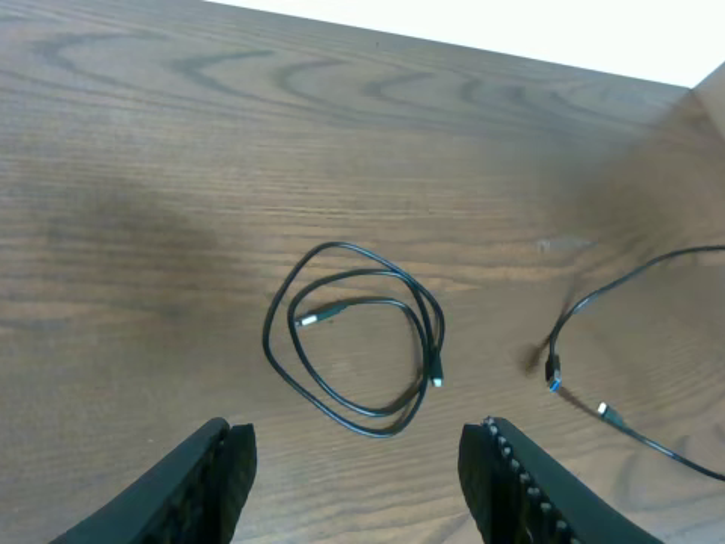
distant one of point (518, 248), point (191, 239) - point (518, 248)
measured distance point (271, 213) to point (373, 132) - 0.163m
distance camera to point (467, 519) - 0.365m
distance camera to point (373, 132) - 0.516m
